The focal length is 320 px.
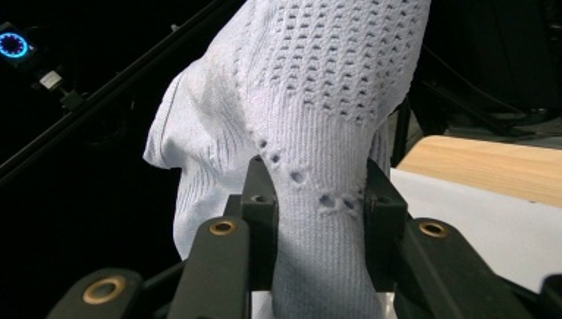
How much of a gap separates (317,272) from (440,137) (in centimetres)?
48.5

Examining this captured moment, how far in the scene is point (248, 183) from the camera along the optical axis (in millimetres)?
87

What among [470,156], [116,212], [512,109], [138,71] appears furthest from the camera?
[512,109]

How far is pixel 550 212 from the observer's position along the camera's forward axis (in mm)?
312

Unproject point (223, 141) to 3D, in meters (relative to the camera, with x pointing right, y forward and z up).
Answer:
(-0.022, 0.122, 0.007)

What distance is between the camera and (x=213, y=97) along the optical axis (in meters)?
0.115

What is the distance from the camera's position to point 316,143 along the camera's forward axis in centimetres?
8.1

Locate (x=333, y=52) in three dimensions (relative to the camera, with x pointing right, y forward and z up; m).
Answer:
(0.013, 0.081, 0.027)

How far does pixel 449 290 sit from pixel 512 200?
362 millimetres

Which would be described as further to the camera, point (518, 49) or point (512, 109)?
point (512, 109)

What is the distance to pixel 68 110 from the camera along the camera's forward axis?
81.0cm

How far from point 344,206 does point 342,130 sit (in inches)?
0.76

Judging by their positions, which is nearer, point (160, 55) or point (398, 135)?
point (160, 55)

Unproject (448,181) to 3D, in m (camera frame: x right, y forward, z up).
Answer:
(0.212, 0.407, -0.028)

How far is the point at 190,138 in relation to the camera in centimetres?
14.1

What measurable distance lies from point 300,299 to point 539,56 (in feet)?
4.528

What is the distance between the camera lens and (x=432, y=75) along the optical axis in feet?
4.472

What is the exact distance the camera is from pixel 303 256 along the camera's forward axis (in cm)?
7.8

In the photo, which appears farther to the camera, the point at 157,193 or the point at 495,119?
the point at 495,119

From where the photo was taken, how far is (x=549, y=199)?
334mm

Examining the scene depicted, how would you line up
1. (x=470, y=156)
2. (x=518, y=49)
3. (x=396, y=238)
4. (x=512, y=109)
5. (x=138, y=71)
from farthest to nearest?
(x=512, y=109)
(x=518, y=49)
(x=138, y=71)
(x=470, y=156)
(x=396, y=238)

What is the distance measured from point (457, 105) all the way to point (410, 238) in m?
1.452

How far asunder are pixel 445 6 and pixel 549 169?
3.353 feet
